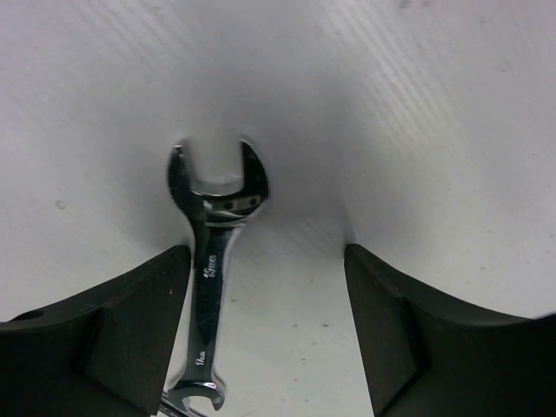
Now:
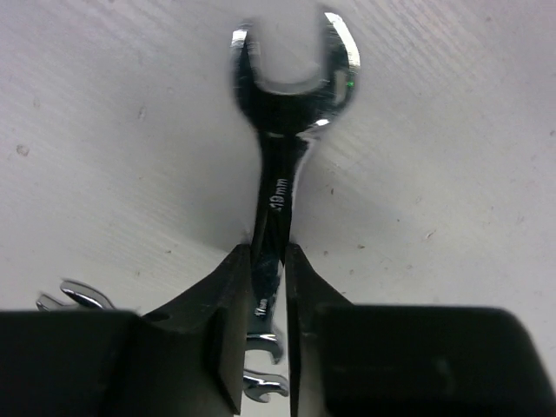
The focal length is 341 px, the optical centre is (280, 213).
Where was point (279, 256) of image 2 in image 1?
moved
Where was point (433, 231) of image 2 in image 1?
hidden
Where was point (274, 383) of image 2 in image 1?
out of view
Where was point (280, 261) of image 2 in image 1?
moved
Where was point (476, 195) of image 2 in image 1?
hidden
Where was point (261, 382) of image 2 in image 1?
out of view
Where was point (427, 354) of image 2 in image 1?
on the gripper
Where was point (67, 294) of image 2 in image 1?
hidden
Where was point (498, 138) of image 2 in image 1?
[435, 264]
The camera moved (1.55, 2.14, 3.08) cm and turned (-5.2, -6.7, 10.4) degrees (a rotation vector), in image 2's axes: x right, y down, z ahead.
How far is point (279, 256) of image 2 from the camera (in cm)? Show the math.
Match in image 1: it moved, so can't triangulate
Depth by eye ~ 14.3 cm
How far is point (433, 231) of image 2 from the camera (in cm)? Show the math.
Match in image 1: hidden, so can't triangulate
Depth by eye ~ 14.3 cm
